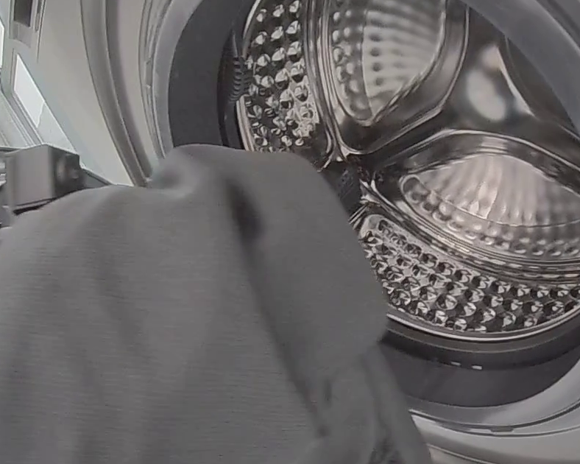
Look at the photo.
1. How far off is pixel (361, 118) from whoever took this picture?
52.0 cm.
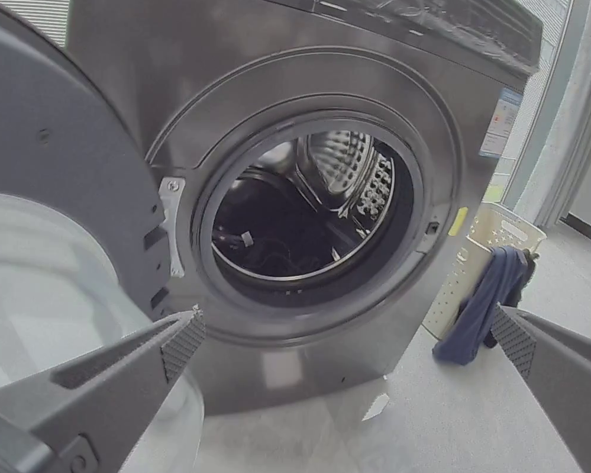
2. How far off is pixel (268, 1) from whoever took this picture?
21.1 cm.
